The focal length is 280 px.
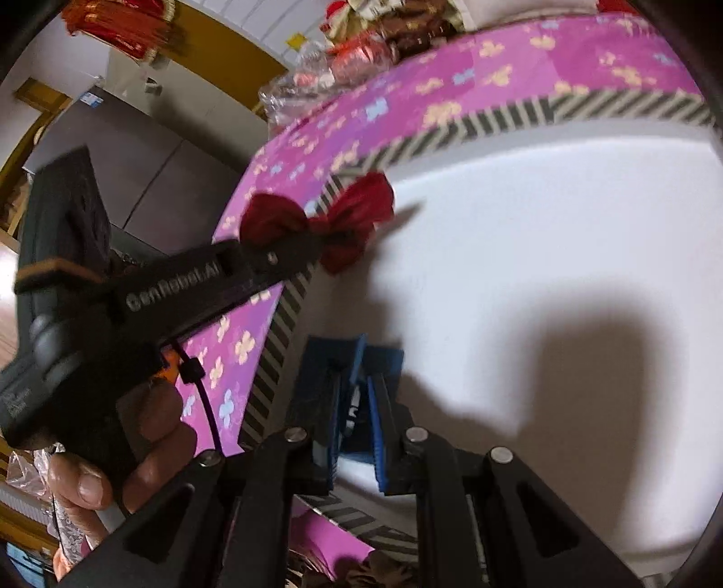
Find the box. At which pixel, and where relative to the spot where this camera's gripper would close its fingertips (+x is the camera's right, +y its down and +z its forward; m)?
[542,253], offset (0.094, -0.064, -0.020)

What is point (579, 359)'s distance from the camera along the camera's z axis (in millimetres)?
83

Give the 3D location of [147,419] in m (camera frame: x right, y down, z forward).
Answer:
(-0.081, 0.044, 0.083)

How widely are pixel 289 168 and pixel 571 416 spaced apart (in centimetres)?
51.8

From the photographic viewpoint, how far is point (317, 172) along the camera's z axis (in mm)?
352

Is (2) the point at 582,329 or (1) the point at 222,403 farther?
(1) the point at 222,403

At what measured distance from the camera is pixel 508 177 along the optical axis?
0.451ft

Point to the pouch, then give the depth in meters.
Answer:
(357,217), 0.157 meters

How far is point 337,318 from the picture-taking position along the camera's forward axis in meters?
0.19

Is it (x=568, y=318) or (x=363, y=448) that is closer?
(x=568, y=318)

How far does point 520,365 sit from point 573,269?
52 millimetres

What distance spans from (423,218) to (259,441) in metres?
0.19

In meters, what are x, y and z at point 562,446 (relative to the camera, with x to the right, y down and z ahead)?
(0.084, 0.054, 0.074)

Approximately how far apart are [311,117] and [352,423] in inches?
27.53

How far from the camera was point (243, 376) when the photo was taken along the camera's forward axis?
0.26 meters

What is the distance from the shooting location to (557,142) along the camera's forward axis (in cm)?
11.5

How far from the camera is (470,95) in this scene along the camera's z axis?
0.18 metres

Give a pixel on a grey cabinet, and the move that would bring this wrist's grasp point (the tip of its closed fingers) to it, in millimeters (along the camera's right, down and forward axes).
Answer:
(149,168), offset (-880, -662, 738)

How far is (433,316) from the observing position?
5.61 inches

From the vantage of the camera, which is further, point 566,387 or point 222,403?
point 222,403
